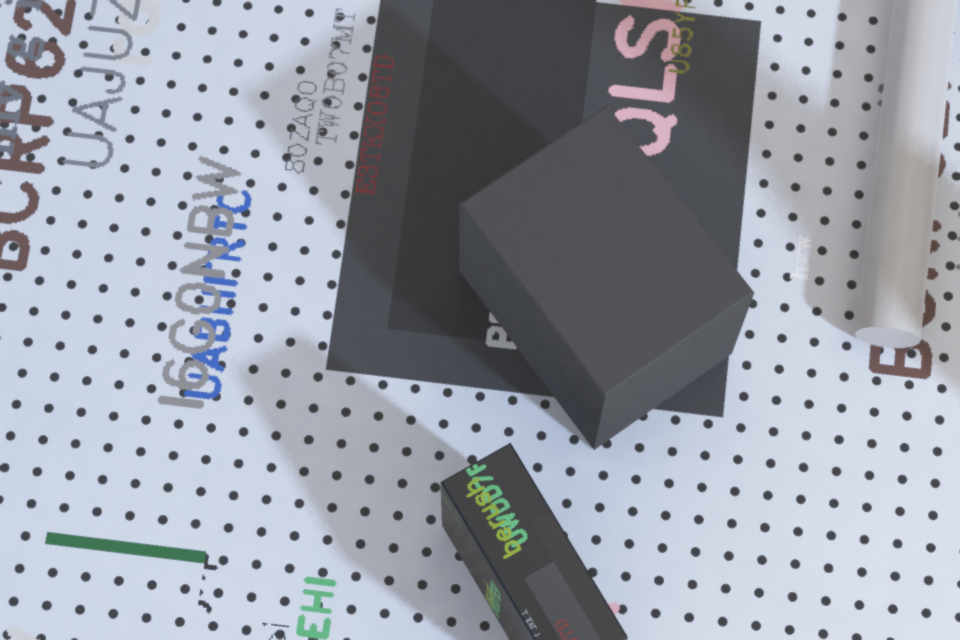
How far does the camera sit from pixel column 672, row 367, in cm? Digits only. 89.1
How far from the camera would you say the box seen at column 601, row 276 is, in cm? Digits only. 87.1
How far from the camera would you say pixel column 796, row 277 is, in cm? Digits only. 95.3
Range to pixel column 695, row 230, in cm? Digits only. 87.6
